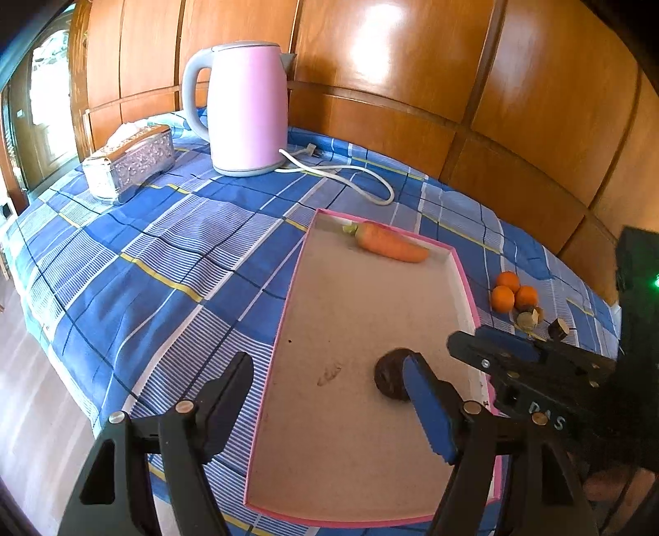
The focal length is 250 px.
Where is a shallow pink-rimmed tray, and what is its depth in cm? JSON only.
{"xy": [288, 305], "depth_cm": 20.2}
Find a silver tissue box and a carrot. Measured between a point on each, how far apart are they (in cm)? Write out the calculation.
Silver tissue box: pixel (132, 161), depth ≈ 30.1 cm
Carrot: pixel (391, 245), depth ≈ 29.0 cm
Difference in the image plane ≈ 45.0 cm
Depth difference = 30.1 − 29.0 = 1.1 cm
Distance = √(difference in the image plane² + depth difference²) = √(45.0² + 1.1²) = 45.0 cm
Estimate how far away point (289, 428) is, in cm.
16.0
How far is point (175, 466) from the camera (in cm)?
4.4
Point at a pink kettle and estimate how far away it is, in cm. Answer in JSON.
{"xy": [246, 111], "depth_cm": 31.4}
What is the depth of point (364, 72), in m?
0.368
